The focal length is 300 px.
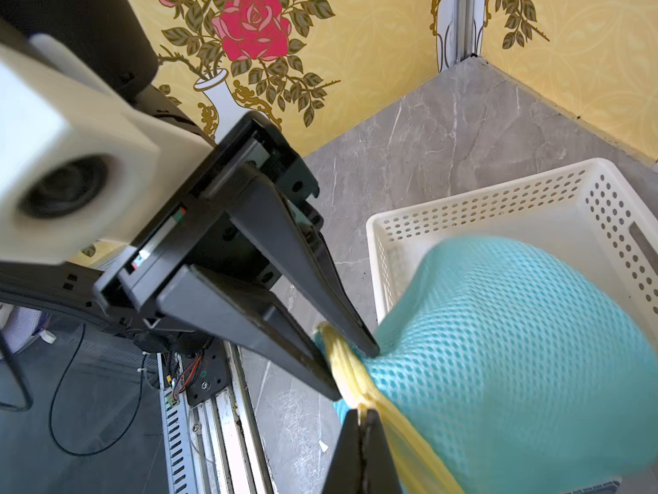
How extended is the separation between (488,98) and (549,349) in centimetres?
65.8

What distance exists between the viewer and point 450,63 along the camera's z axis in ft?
2.420

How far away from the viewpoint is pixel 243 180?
0.444ft

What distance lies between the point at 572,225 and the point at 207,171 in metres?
0.514

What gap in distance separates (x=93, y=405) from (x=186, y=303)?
23.51 inches

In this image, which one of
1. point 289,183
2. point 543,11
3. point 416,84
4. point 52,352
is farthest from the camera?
point 416,84

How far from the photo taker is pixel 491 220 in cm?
46.5

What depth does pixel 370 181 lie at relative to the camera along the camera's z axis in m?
0.607

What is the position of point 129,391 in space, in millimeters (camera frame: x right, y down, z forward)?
(-339, 234, 545)

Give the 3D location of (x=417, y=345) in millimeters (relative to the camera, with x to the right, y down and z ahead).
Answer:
(35, 36, 114)

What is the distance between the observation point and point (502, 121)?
0.577 m

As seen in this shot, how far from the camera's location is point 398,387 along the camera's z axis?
0.351 feet

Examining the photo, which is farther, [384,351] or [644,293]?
[644,293]

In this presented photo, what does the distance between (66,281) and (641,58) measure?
81.9 cm

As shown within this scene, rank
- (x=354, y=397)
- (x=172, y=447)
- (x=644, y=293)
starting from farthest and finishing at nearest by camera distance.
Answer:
(x=172, y=447), (x=644, y=293), (x=354, y=397)

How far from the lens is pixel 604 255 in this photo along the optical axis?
1.278 feet

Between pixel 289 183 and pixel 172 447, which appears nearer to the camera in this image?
pixel 289 183

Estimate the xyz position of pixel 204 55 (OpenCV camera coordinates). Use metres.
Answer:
(-0.214, -0.311, 0.555)

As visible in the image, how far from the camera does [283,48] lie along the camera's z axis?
0.591 metres

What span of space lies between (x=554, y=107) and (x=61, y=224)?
739 millimetres

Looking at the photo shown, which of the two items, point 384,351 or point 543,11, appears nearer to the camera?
point 384,351

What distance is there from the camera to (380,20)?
24.56 inches

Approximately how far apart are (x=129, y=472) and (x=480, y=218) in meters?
0.651
